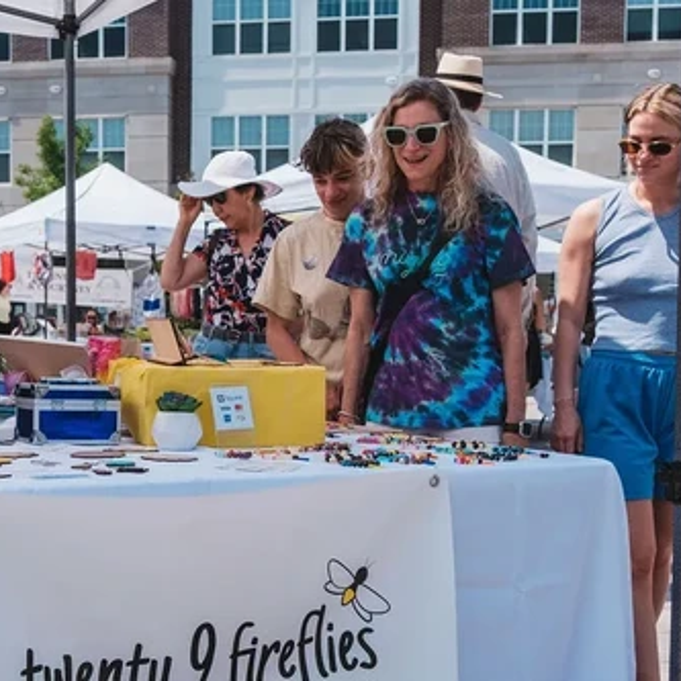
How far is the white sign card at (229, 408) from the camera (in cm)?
254.7
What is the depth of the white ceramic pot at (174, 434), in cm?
246.7
